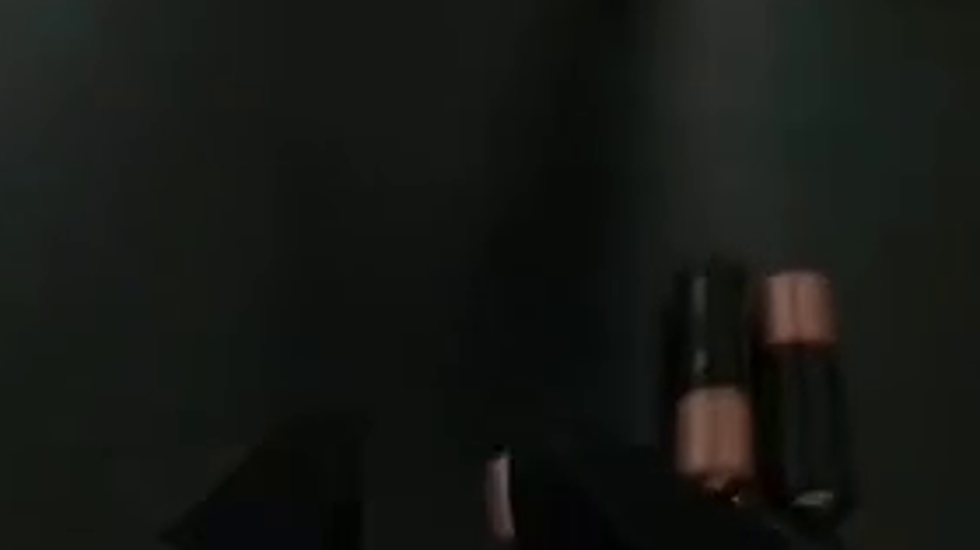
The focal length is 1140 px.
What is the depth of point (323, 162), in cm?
27.1
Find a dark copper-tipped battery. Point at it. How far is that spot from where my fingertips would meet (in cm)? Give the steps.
Where the fingertips would meet: pixel (431, 443), depth ≈ 11.0 cm
Dark copper-tipped battery: pixel (803, 404), depth ≈ 21.1 cm
Forward = object depth − fingertip depth = 21.1 − 11.0 = 10.1 cm
Right of the fingertips ≈ 7.9 cm
Down from the fingertips ≈ 1.1 cm
Distance = √(forward² + right² + down²) = √(10.1² + 7.9² + 1.1²) = 12.9 cm
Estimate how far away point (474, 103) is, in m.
0.28
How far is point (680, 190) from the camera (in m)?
0.26
